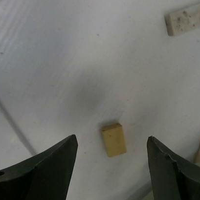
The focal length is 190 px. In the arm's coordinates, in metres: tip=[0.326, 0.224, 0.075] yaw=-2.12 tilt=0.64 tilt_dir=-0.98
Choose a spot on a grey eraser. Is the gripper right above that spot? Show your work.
Grey eraser: at (192, 16)
Spot straight below the gripper: (96, 117)
Gap right in the image ≈ 0.097 m
Gap up in the image ≈ 0.100 m
Image right, in the arm's axes = (cos(yaw), sin(yaw)) = (cos(-2.12), sin(-2.12)) = (-0.522, -0.853)
Image up, in the arm's axes = (-sin(yaw), cos(yaw)) = (0.853, -0.522)
Move = gap right × image right + gap up × image up = 0.097 × (-0.522, -0.853) + 0.100 × (0.853, -0.522) = (0.035, -0.135) m
Goal = tip + move = (0.326, 0.224) + (0.035, -0.135) = (0.361, 0.089) m
Distance to move = √(0.035² + (-0.135)²) = 0.139 m
Lined up (within 0.02 m)? 0.139 ≥ 0.02, so no
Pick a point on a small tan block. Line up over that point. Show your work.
Small tan block: at (113, 139)
Spot straight below the gripper: (96, 117)
Gap right in the image ≈ 0.015 m
Gap up in the image ≈ -0.023 m
Image right, in the arm's axes = (cos(yaw), sin(yaw)) = (cos(-2.12), sin(-2.12)) = (-0.522, -0.853)
Image up, in the arm's axes = (-sin(yaw), cos(yaw)) = (0.853, -0.522)
Move = gap right × image right + gap up × image up = 0.015 × (-0.522, -0.853) + (-0.023) × (0.853, -0.522) = (-0.027, -0.001) m
Goal = tip + move = (0.326, 0.224) + (-0.027, -0.001) = (0.299, 0.223) m
Distance to move = √((-0.027)² + (-0.001)²) = 0.027 m
Lined up before moving (within 0.02 m)? 0.027 ≥ 0.02, so no
